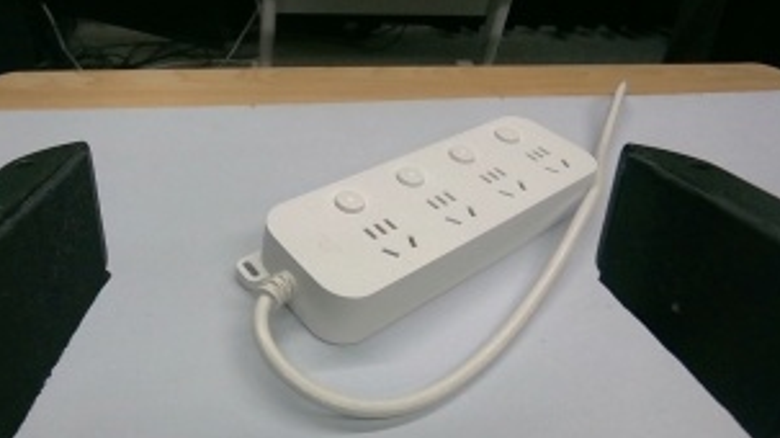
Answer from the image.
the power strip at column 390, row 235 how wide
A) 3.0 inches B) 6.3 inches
A
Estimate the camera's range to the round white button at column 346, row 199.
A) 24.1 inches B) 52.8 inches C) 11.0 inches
C
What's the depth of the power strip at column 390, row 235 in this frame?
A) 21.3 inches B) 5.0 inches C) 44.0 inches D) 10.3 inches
D
